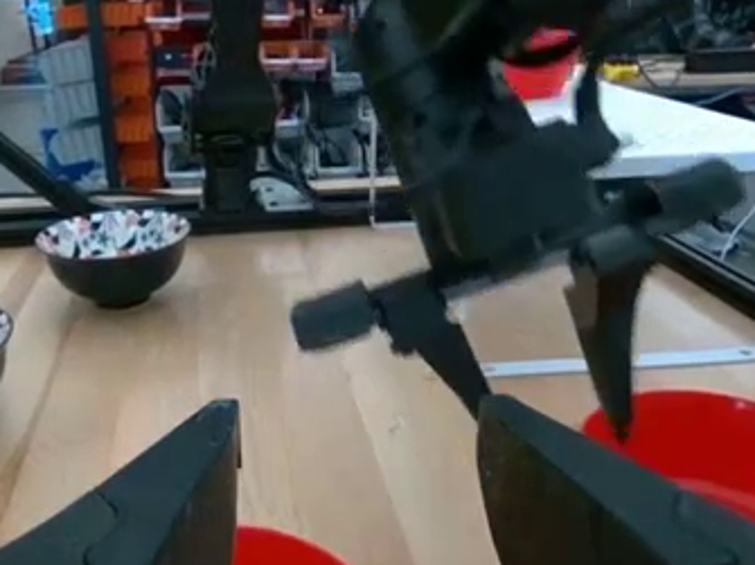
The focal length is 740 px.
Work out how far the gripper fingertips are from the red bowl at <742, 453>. Approx. 30.7 cm.
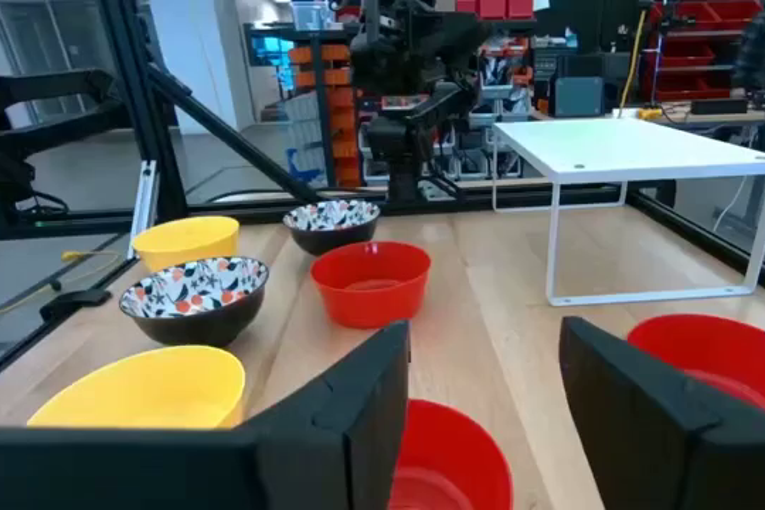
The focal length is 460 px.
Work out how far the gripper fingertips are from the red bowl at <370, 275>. Approx. 41.5 cm.
